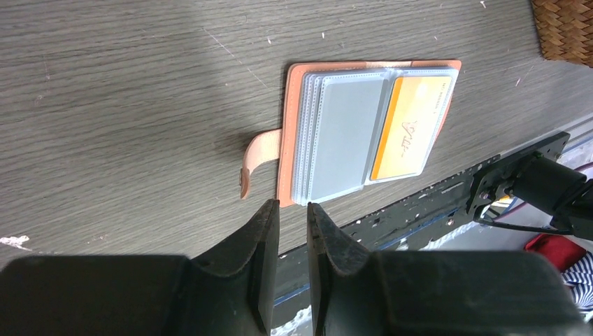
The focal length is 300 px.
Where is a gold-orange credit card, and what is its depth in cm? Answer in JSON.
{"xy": [419, 101], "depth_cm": 22.7}
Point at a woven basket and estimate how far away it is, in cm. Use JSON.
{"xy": [563, 15], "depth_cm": 24.6}
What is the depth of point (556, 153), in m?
0.446
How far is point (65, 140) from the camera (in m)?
0.139
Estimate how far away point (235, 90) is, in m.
0.167
